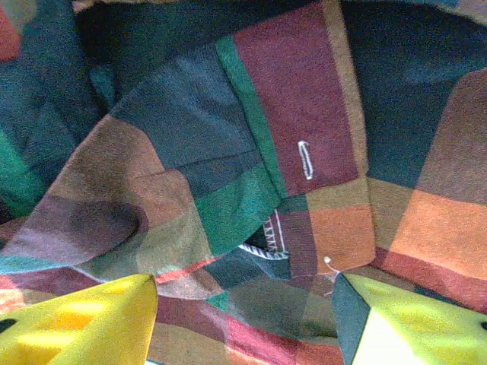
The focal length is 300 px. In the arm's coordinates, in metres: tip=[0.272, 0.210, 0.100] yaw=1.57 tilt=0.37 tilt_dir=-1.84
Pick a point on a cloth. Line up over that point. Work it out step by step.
Cloth: pixel (240, 172)
Going straight down, the gripper lands at: (294, 201)
Offset right in the picture ≈ -0.028 m
Offset up in the picture ≈ 0.013 m
Picture right, in the arm's axes = (cos(yaw), sin(yaw)) = (cos(1.57), sin(1.57)) = (0.001, 1.000)
Picture up, in the arm's axes = (-sin(yaw), cos(yaw)) = (-1.000, 0.001)
Move = offset right · picture right + offset up · picture up = -0.028 · (0.001, 1.000) + 0.013 · (-1.000, 0.001) = (-0.013, -0.028) m
Goal = tip + move = (0.272, 0.210) + (-0.013, -0.028) = (0.259, 0.182) m
Distance to move = √((-0.013)² + (-0.028)²) = 0.031 m
Lined up to begin with (within 0.02 m)? 0.031 ≥ 0.02, so no
